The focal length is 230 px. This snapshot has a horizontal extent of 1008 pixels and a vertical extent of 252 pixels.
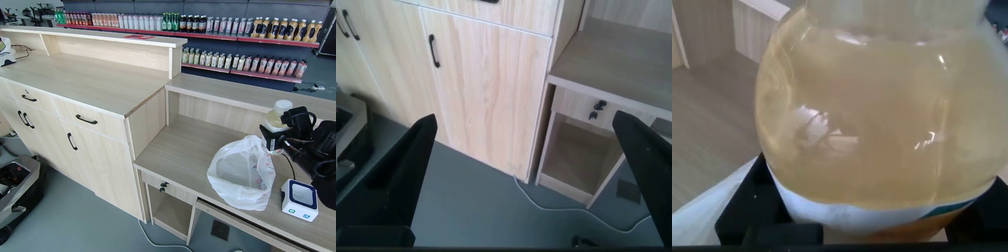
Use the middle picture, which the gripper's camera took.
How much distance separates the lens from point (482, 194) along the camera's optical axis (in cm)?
113.6

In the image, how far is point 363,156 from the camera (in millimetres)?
1221

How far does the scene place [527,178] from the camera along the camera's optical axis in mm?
1106

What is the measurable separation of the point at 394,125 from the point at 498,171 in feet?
2.31

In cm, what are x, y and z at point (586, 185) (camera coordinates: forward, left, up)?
(106.0, -38.9, -28.3)

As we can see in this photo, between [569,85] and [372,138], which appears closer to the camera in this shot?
[569,85]

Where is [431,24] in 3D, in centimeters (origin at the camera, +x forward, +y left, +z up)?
(74.3, 23.7, 33.0)

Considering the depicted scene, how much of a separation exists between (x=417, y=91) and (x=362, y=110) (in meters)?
0.40

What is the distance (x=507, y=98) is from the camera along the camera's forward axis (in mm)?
812

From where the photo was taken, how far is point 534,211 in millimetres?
1085

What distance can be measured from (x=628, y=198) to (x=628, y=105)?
0.71 meters

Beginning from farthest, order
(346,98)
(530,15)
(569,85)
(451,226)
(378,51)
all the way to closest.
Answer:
(346,98)
(451,226)
(378,51)
(569,85)
(530,15)

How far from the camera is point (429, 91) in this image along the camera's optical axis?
988 millimetres

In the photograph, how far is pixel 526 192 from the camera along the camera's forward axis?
114.8 centimetres

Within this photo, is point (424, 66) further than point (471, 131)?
No

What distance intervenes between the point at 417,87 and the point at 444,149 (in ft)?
1.41

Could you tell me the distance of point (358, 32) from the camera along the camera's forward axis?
3.056 ft

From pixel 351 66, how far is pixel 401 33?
1.643ft

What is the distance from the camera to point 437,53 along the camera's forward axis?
0.81m

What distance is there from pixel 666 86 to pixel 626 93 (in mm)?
130

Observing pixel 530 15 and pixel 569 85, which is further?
pixel 569 85

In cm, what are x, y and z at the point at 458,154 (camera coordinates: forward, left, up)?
(128.5, 25.4, -16.4)

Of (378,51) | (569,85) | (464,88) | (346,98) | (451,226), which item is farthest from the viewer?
(346,98)
